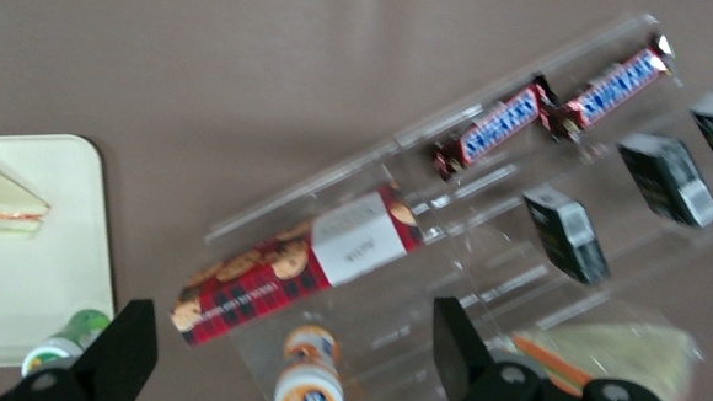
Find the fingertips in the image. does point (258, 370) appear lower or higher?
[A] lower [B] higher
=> A
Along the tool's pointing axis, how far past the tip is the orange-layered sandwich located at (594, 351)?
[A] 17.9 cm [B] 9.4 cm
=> A
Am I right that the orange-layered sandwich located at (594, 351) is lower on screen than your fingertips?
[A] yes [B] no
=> A
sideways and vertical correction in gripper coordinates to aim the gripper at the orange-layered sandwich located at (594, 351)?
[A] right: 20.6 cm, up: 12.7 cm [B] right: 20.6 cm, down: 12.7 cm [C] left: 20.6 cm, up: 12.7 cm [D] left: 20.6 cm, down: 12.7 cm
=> B
